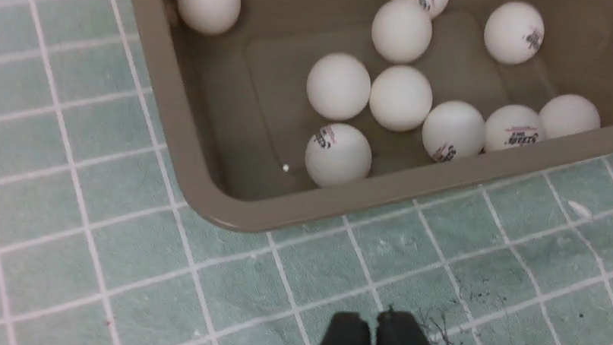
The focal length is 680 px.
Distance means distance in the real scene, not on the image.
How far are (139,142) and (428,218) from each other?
0.181 metres

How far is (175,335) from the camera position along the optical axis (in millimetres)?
372

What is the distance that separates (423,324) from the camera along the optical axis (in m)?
0.391

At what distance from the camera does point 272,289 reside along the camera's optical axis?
390 millimetres

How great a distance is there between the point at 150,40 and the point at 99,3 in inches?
5.45

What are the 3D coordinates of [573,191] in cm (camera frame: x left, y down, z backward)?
(-17.9, 1.2, -44.8)

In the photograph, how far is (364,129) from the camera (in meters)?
0.444

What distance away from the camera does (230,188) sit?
41.1cm

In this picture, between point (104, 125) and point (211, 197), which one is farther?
point (104, 125)

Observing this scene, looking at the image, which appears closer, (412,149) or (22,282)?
(22,282)

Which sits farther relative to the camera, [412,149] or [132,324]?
[412,149]

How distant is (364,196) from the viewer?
325 mm

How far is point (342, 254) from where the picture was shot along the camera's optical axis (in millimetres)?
405

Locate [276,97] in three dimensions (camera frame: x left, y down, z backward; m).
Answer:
(0.019, -0.048, -0.445)

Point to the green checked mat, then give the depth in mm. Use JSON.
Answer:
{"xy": [21, 289], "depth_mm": 373}

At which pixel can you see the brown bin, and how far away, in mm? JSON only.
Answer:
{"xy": [188, 159], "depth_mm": 321}

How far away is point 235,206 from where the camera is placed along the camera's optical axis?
12.42 inches

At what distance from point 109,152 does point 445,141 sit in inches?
7.89

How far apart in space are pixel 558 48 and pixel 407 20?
118 millimetres
